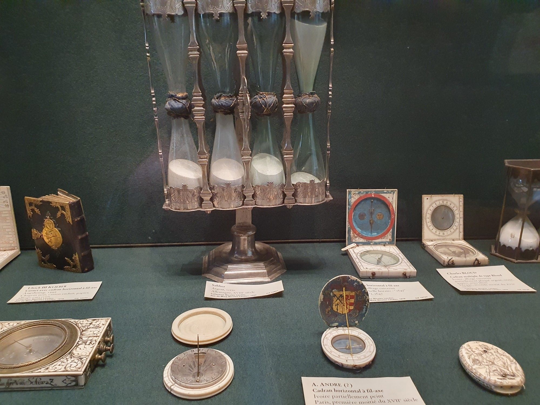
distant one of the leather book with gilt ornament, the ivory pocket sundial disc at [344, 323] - The leather book with gilt ornament
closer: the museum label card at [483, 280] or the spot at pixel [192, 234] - The museum label card at [483, 280]
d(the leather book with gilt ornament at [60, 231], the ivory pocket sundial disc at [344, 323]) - 299 mm
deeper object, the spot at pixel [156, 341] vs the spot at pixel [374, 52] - The spot at pixel [374, 52]
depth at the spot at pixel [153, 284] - 523 mm
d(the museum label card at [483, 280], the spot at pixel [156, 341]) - 323 mm
